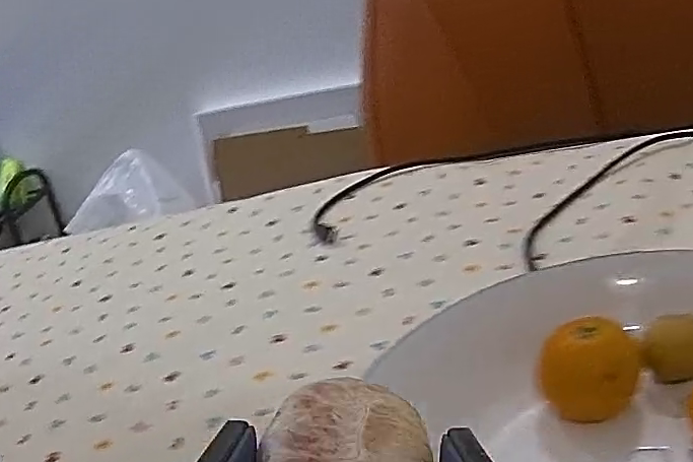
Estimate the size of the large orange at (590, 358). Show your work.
True size ≈ 3.7 cm
Edge pixels: (590, 317), (590, 421)
Apparent size = 421 - 317 = 104 px
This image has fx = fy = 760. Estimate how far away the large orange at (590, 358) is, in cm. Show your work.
Distance = focal length × true size / apparent size = 760 × 3.7 / 104 = 27.0 cm
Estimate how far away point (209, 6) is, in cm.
169.5
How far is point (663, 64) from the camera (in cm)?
66.8
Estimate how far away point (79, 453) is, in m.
0.33
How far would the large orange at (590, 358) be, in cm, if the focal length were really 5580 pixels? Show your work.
Distance = focal length × true size / apparent size = 5580 × 3.7 / 104 = 198.5 cm
